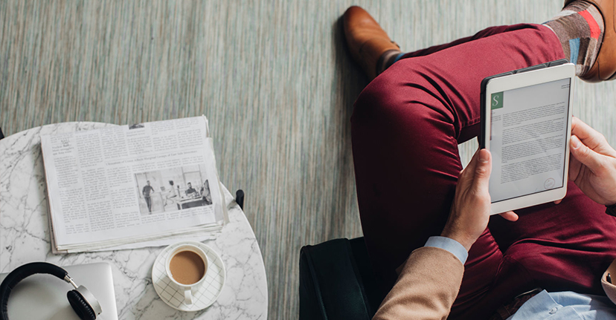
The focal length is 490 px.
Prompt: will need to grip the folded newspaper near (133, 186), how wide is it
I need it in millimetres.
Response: approx. 299 mm

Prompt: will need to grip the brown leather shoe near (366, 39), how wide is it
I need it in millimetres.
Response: approx. 103 mm

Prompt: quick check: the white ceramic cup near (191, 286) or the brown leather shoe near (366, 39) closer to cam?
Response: the white ceramic cup

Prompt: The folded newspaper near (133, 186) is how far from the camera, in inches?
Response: approx. 34.2 in

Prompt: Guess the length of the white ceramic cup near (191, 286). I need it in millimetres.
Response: approx. 98 mm

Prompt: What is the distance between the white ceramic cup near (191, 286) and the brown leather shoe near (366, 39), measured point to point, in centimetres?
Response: approx. 80.1 cm

